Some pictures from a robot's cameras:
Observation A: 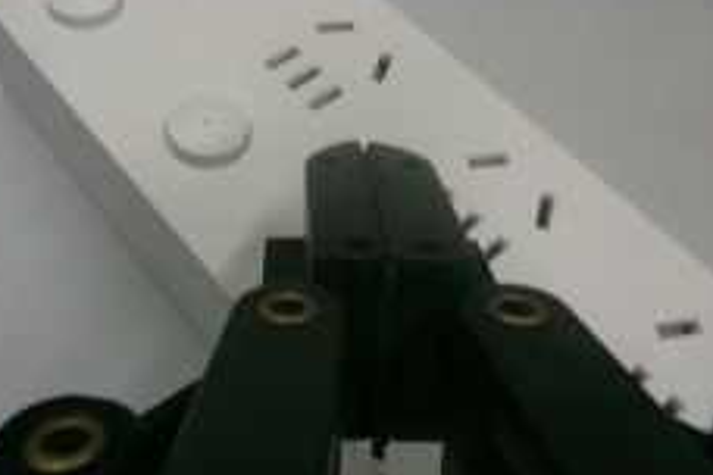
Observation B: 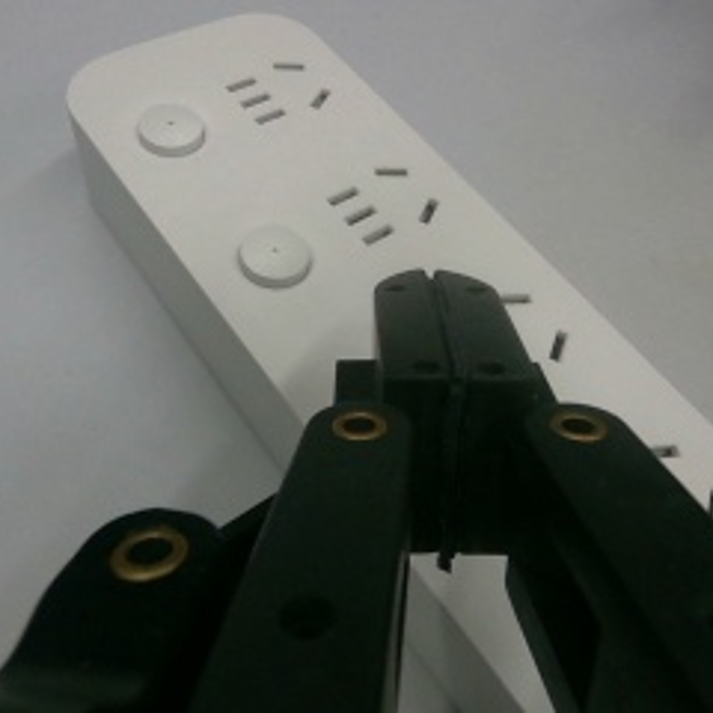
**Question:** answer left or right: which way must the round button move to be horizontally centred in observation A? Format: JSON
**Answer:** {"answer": "right"}

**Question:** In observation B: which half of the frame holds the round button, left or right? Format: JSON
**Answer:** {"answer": "left"}

